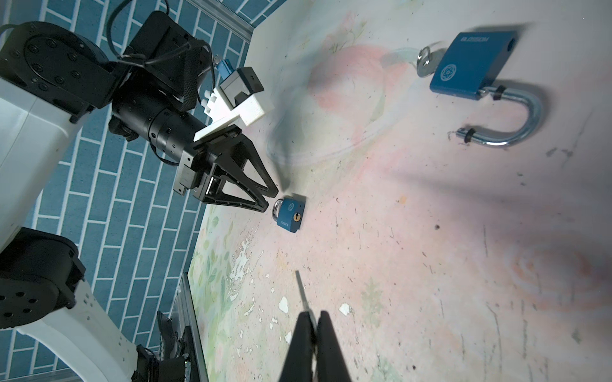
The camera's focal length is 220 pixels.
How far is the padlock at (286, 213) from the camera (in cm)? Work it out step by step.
Physical size ≈ 3.9 cm
Opposite edges: (283, 228), (291, 197)
Apparent size = sqrt((291 - 283)^2 + (228 - 197)^2) = 32 px
Distance from the camera = focal length * physical size / apparent size = 220 * 3.9 / 32 = 26.8 cm
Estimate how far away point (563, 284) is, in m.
0.104
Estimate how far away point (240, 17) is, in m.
0.593
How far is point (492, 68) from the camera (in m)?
0.134
